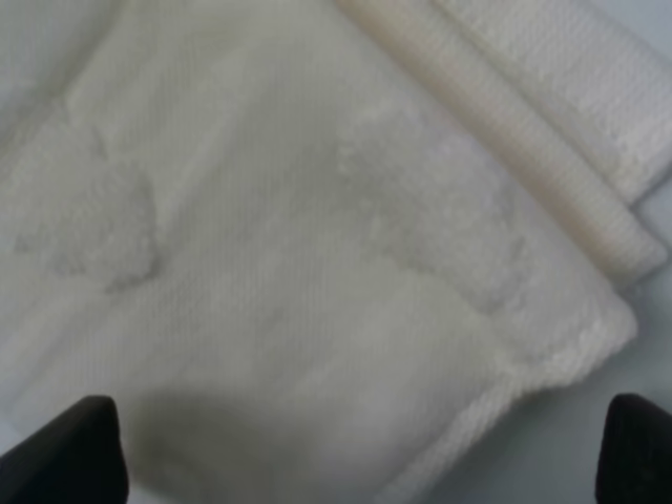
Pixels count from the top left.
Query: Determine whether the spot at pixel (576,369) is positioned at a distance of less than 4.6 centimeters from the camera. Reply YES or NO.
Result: NO.
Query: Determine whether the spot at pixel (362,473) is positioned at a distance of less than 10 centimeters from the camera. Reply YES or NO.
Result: NO.
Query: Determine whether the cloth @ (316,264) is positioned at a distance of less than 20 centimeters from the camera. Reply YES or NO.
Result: YES.
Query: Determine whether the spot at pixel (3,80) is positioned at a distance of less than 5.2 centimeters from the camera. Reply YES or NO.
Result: NO.
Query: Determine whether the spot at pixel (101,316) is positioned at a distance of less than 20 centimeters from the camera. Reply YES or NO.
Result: YES.
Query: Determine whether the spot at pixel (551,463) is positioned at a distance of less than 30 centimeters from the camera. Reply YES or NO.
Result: YES.
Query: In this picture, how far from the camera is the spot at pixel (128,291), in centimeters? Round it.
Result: 13 centimeters.
